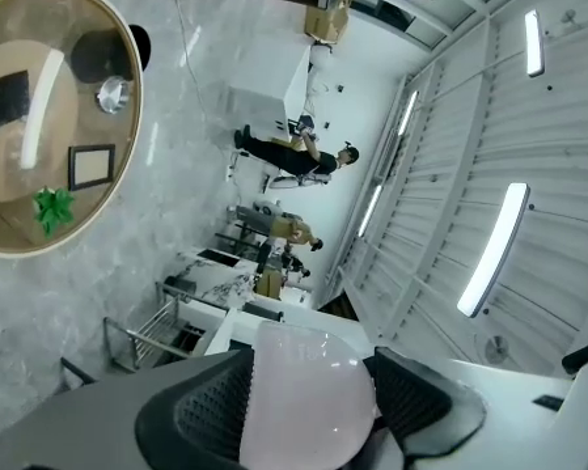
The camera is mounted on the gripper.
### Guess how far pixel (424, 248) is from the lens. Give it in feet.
It's about 7.4 feet away.

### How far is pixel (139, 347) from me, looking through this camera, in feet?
Estimated at 4.2 feet.

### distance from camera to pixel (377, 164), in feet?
About 15.9 feet from the camera.

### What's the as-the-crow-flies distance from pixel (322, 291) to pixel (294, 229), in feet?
About 10.5 feet apart.

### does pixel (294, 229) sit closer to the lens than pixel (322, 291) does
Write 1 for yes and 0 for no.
1

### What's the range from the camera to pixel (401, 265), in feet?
That's 9.6 feet.

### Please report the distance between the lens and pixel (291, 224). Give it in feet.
About 10.9 feet.

